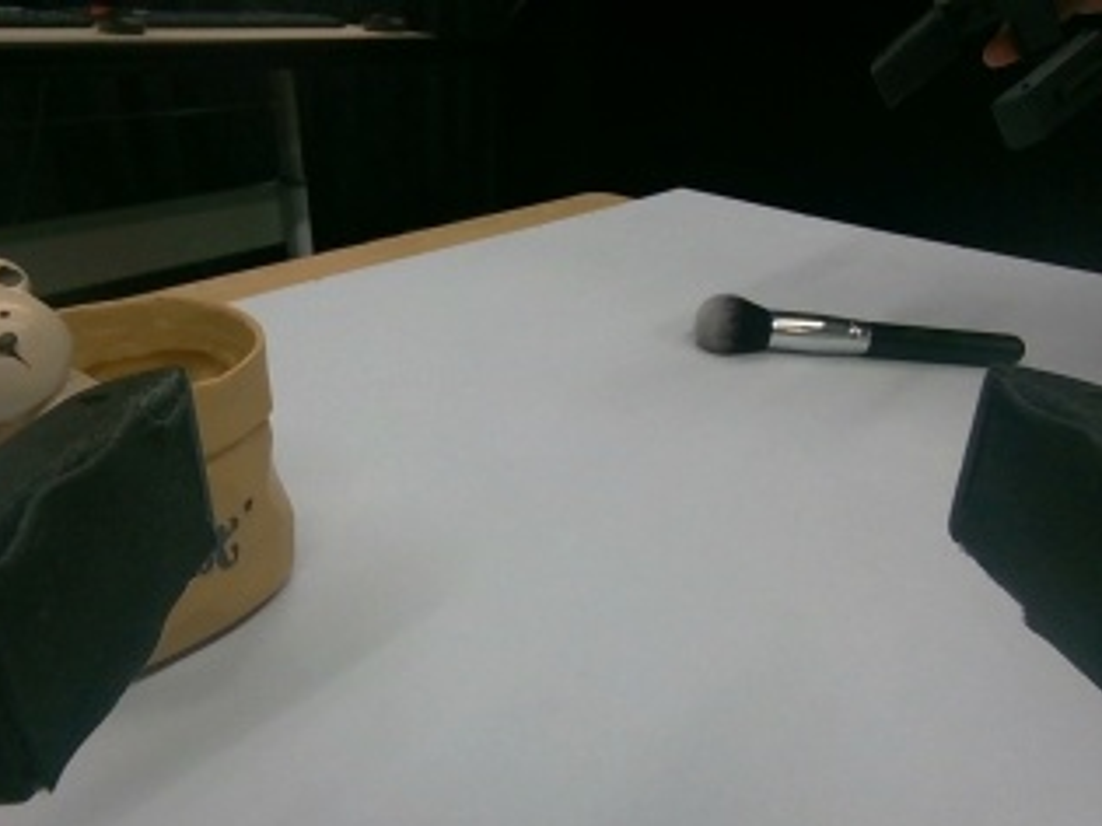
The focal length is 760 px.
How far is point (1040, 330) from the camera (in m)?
0.442
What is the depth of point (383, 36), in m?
1.396
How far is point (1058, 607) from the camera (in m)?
0.074
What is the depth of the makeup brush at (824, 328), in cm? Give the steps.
Physical size ≈ 16.3 cm
Opposite edges: (697, 322), (1015, 339)
Apparent size = sqrt((1015 - 697)^2 + (339 - 322)^2) = 318 px
Distance = focal length * physical size / apparent size = 760 * 16.3 / 318 = 39.0 cm
